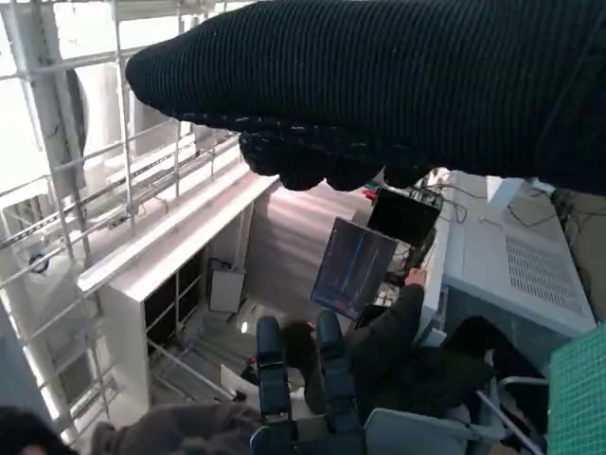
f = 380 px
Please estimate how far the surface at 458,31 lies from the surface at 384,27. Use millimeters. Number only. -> 12
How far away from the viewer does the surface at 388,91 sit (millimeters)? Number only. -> 65
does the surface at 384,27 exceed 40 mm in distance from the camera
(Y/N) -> Y
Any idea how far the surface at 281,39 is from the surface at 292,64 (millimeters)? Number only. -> 5
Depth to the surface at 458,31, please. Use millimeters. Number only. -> 60
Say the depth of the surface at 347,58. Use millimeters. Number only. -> 66
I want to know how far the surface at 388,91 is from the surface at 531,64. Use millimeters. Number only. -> 21
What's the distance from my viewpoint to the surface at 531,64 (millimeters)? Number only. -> 56
